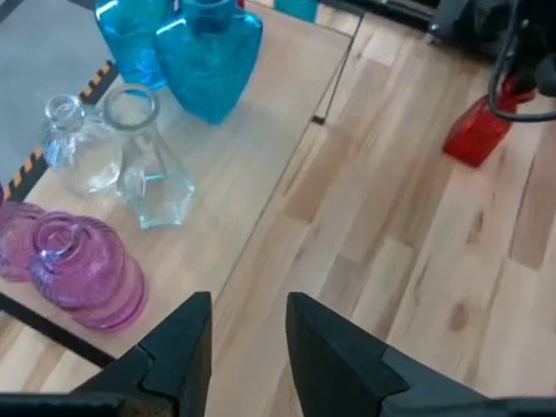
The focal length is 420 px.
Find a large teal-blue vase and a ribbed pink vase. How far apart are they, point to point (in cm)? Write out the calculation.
Large teal-blue vase: at (208, 38), depth ≈ 32.6 cm
Ribbed pink vase: at (87, 278), depth ≈ 25.2 cm
Gap across the image ≈ 19.2 cm
Depth gap = 32.6 - 25.2 = 7.4 cm
Total distance = sqrt(gap across the image^2 + depth gap^2) = sqrt(19.2^2 + 7.4^2) = 20.6 cm
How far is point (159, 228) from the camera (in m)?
0.368
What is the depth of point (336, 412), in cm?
7.5
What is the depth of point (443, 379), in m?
0.063
